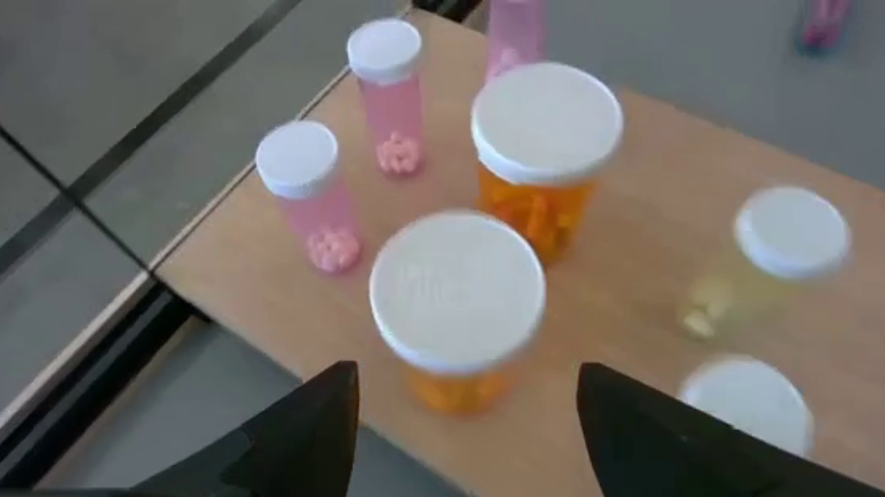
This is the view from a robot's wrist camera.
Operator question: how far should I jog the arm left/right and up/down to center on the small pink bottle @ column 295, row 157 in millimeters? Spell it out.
Left fifty millimetres, up forty millimetres.
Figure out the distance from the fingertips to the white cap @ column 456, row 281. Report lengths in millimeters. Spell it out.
Thirty-three millimetres.
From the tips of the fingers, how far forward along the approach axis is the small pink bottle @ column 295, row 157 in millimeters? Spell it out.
Seventy-one millimetres.
